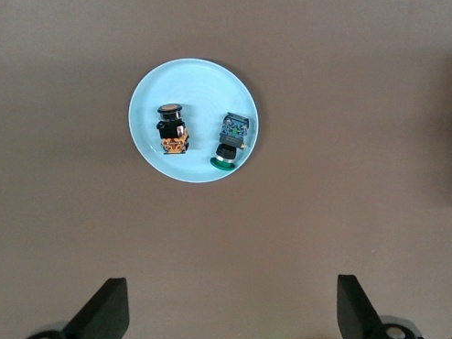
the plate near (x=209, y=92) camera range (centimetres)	50.5
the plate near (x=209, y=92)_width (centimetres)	18.4
